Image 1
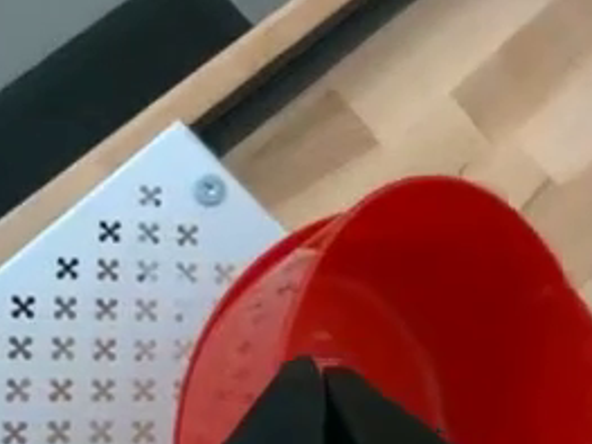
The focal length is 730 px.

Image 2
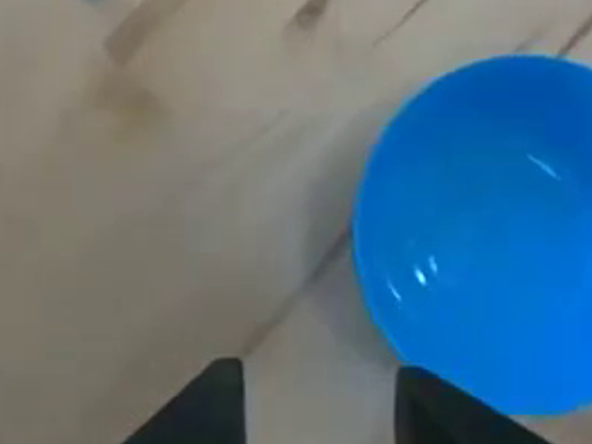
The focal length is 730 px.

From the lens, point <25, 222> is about 27 cm away.
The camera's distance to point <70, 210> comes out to 27 cm.
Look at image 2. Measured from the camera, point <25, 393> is 26 cm away.
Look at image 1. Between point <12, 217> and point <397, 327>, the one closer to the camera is point <397, 327>.
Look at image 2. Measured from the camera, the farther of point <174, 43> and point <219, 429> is point <174, 43>.
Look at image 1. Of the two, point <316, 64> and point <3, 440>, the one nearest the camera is point <3, 440>.
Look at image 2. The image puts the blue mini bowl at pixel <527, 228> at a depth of 29 cm.
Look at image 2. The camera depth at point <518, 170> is 29 cm.
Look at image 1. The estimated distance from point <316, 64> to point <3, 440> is 27 cm.
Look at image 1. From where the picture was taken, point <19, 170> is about 66 cm away.
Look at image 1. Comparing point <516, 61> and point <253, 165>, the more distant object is point <516, 61>.
